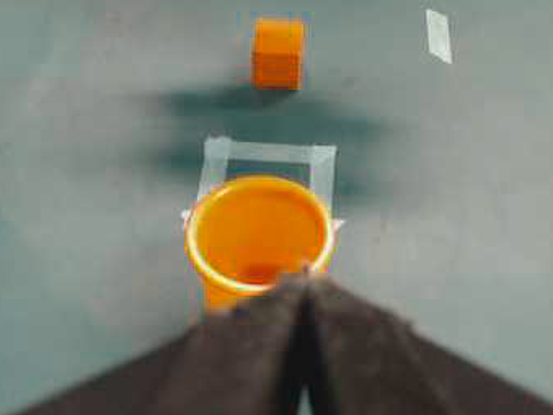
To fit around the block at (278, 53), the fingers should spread 3 cm.
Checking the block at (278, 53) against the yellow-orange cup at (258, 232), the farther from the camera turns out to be the block.
